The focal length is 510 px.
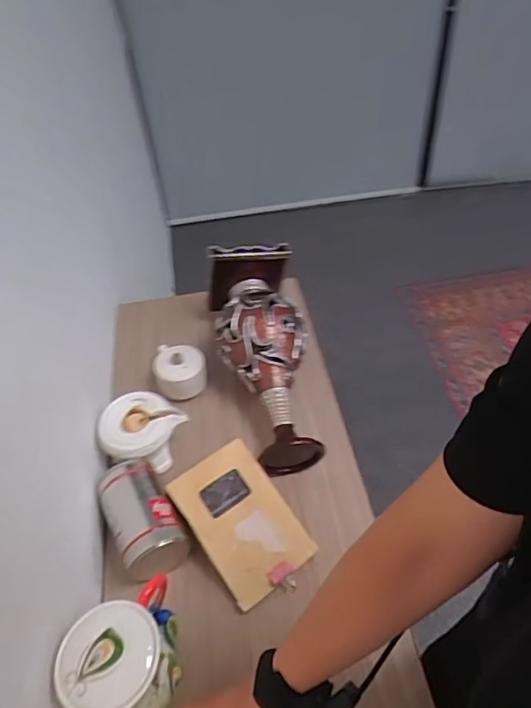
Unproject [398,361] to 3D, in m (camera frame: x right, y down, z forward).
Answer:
(0.459, 0.025, 1.776)

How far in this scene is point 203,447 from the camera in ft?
2.95

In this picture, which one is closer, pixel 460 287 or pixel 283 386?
pixel 283 386

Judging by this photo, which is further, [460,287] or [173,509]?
[460,287]

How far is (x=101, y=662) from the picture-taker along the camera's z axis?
49.7cm

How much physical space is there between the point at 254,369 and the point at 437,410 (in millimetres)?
1033

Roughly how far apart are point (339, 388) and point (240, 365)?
0.90 m

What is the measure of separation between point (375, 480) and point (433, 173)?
1.36 metres

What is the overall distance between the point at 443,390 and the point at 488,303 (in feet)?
1.40

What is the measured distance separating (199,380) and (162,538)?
0.959 feet

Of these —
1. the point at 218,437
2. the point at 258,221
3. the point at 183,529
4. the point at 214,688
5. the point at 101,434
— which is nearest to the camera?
the point at 214,688

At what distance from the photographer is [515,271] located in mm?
1967

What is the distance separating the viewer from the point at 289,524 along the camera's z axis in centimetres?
72.5

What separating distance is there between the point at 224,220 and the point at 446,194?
101.0 centimetres

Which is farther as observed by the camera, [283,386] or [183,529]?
[283,386]

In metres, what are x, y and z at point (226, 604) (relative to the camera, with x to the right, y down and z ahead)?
(-0.052, 0.330, 0.677)

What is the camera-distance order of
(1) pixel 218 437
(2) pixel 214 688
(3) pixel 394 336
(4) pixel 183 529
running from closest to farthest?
(2) pixel 214 688 → (4) pixel 183 529 → (1) pixel 218 437 → (3) pixel 394 336

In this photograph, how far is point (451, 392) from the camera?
1.69m

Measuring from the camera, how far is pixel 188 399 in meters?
0.91

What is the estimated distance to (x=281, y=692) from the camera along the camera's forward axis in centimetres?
46.1

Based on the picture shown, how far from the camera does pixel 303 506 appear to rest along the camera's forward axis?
35.03 inches

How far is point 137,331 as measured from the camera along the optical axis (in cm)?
111.3

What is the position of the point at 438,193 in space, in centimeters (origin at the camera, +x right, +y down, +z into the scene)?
(76.6, -71.2, 227.6)
